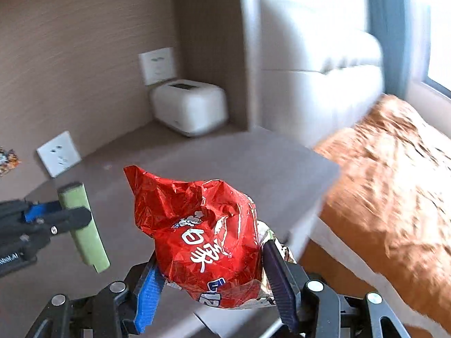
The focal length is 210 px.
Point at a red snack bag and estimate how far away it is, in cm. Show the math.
Location: (202, 226)
Endpoints: (154, 239), (257, 228)
Apparent size = √((257 - 154)² + (239 - 228)²) = 104 px
True size ≈ 5.5 cm
Distance from the camera = focal length · true size / apparent size = 210 · 5.5 / 104 = 11.1 cm
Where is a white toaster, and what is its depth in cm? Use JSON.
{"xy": [193, 108], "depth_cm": 36.9}
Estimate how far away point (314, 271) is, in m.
0.804
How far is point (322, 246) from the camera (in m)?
0.646
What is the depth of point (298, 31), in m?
0.429
